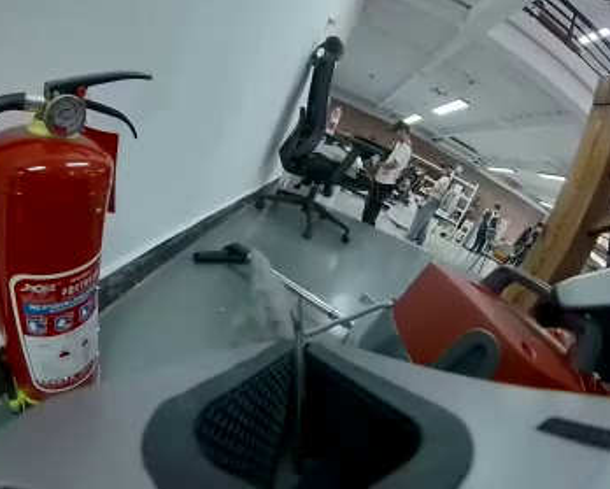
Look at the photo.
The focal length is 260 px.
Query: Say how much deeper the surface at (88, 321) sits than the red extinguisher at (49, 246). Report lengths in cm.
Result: 7.5 centimeters
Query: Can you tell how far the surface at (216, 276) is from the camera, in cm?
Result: 79.6 centimeters
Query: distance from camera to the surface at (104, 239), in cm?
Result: 42.0 centimeters
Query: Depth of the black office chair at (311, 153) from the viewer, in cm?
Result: 139.7 centimeters
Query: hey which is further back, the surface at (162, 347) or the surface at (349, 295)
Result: the surface at (349, 295)
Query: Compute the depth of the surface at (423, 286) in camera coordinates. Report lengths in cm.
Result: 22.5 centimeters
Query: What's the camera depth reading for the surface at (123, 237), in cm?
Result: 48.3 centimeters
